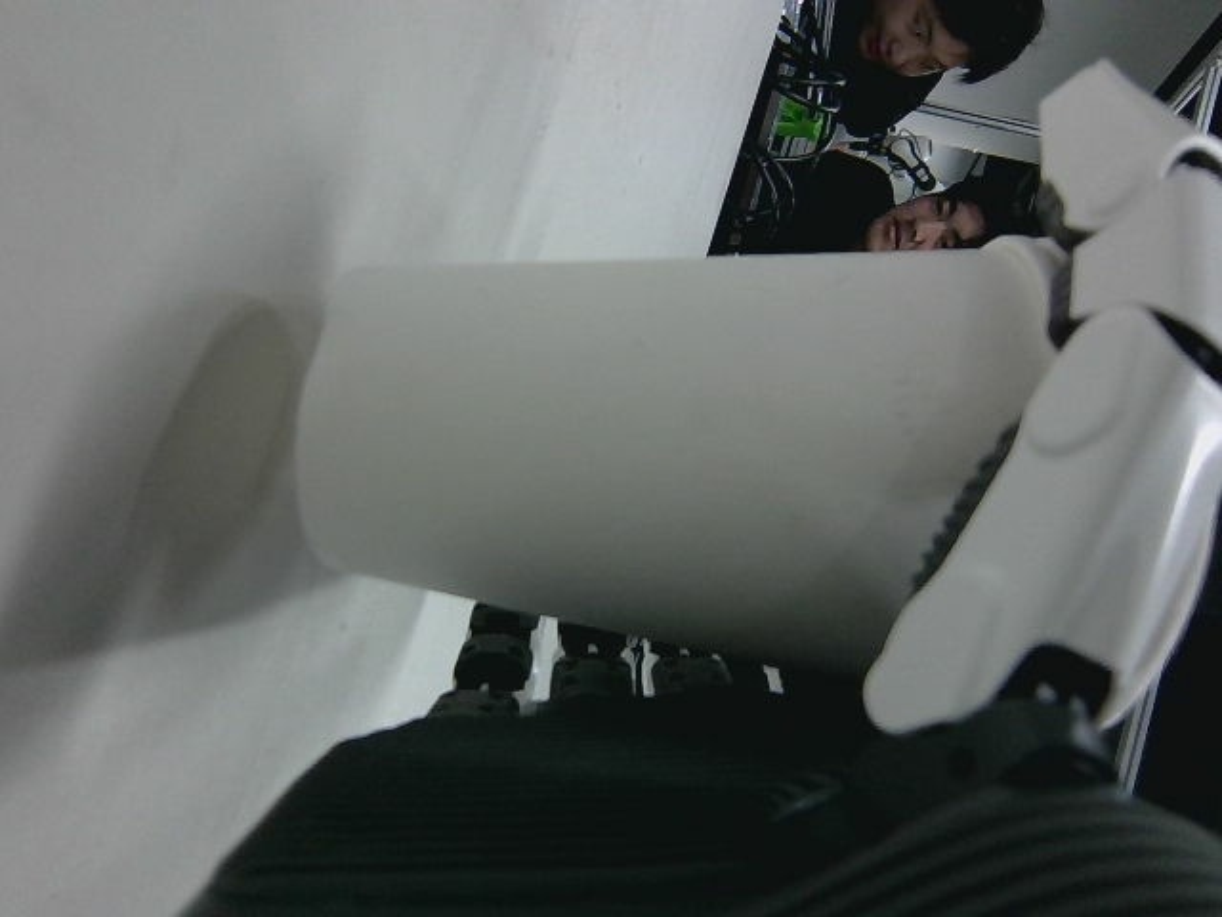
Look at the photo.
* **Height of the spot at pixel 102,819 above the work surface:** 0 millimeters
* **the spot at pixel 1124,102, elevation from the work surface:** 116 millimeters
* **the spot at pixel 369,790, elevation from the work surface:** 63 millimeters
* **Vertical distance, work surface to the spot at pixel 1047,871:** 117 millimeters
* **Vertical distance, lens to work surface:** 91 millimeters
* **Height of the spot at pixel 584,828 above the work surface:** 83 millimeters
